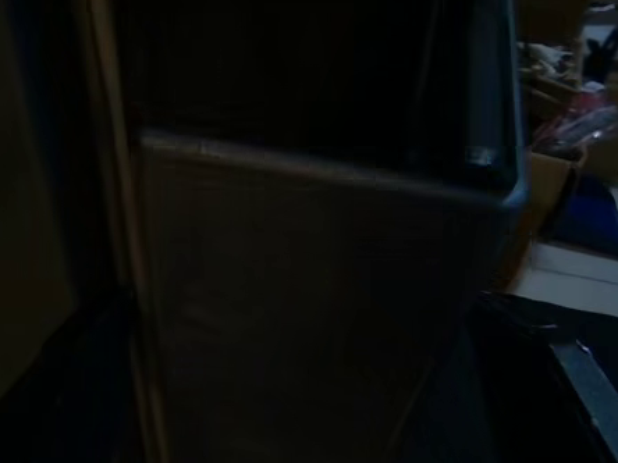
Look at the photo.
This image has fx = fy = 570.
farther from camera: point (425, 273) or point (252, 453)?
Point (252, 453)
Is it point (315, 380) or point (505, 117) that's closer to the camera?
Point (505, 117)
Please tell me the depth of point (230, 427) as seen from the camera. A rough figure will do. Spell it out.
Thirteen centimetres
